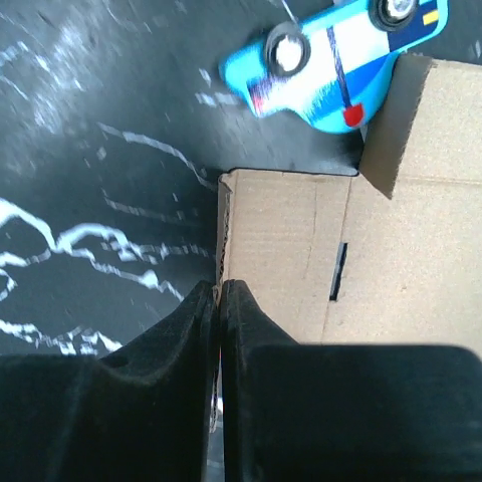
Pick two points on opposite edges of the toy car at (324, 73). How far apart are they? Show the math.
Real span ≈ 7.7 cm
Edges: (247, 102), (439, 32)
Span in pixels = √((439 − 247)² + (102 − 32)²) = 204 px
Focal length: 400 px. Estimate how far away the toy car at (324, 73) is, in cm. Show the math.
Depth = focal length × real span / span in pixels = 400 × 7.7 / 204 = 15.1 cm
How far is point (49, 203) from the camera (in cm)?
15.8
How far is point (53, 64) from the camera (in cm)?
14.0
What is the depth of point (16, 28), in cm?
13.4
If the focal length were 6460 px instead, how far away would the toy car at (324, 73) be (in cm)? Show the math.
Depth = focal length × real span / span in pixels = 6460 × 7.7 / 204 = 243.8 cm
